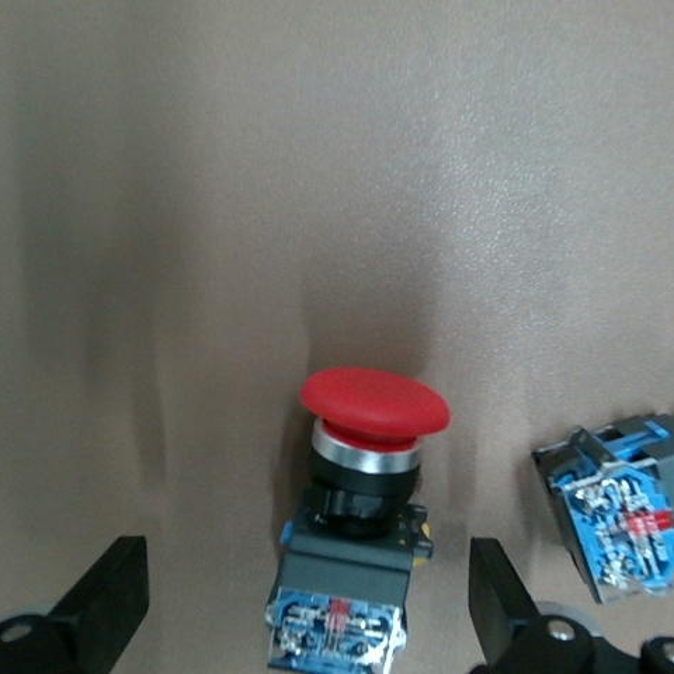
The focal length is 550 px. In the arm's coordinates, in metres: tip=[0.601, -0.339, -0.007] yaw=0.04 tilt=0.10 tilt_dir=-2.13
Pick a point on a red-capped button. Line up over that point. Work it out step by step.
Red-capped button: pixel (378, 410)
Going straight down, the gripper lands at: (310, 548)
Gap right in the picture ≈ 0.021 m
Gap up in the picture ≈ 0.051 m
Picture right, in the arm's axes = (cos(yaw), sin(yaw)) = (cos(0.04), sin(0.04)) = (0.999, 0.040)
Picture up, in the arm's axes = (-sin(yaw), cos(yaw)) = (-0.040, 0.999)
Move = gap right * picture right + gap up * picture up = 0.021 * (0.999, 0.040) + 0.051 * (-0.040, 0.999) = (0.019, 0.052) m
Target = tip + move = (0.601, -0.339) + (0.019, 0.052) = (0.620, -0.287) m
Length of the move = sqrt(0.019^2 + 0.052^2) = 0.055 m
Lined up to begin with (within 0.02 m)? 0.055 >= 0.02, so no
